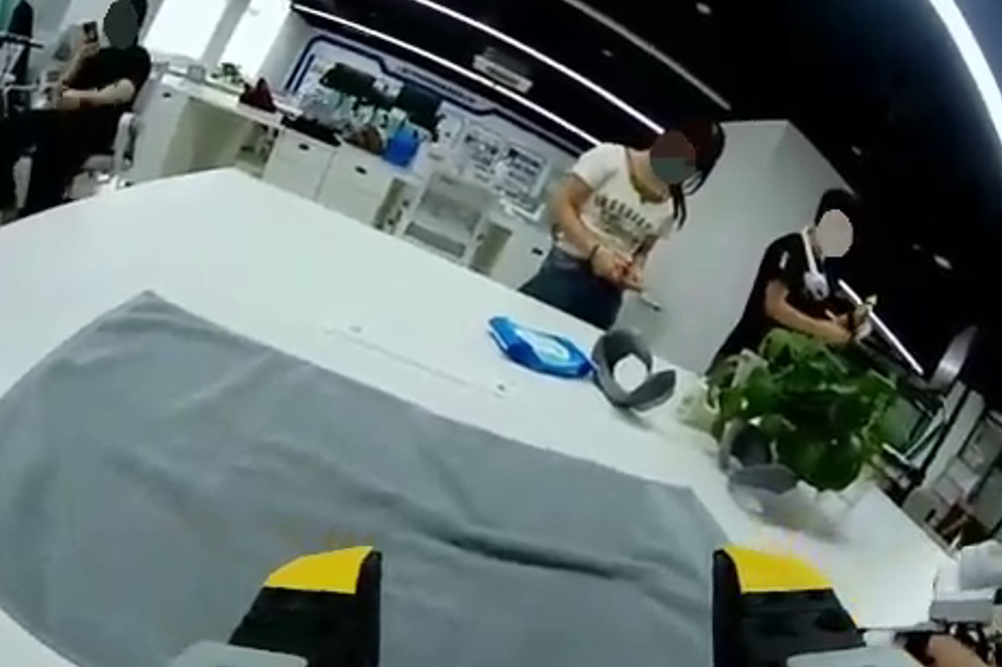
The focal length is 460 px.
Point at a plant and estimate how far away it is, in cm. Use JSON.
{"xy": [813, 398], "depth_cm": 68.6}
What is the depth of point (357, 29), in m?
4.76
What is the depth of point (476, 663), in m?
0.21
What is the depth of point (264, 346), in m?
0.37
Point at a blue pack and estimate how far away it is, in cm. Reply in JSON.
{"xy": [545, 350], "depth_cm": 76.0}
